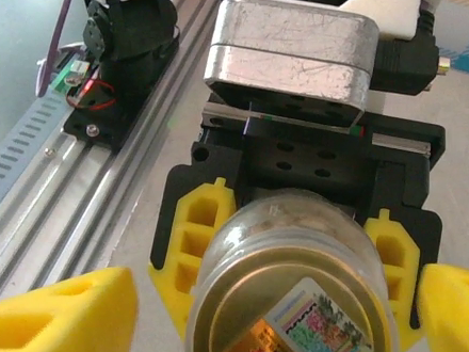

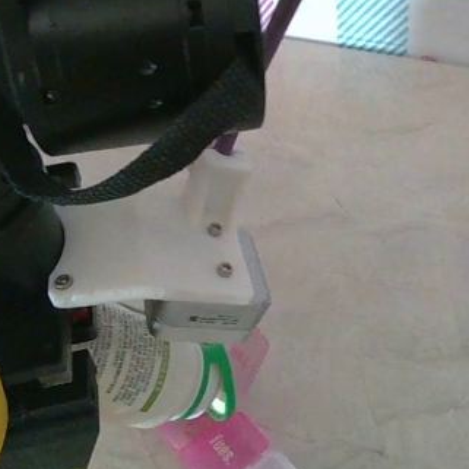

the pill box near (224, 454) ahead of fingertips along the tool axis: 4.9 inches
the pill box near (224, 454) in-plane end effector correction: left: 0.6 inches / down: 6.9 inches
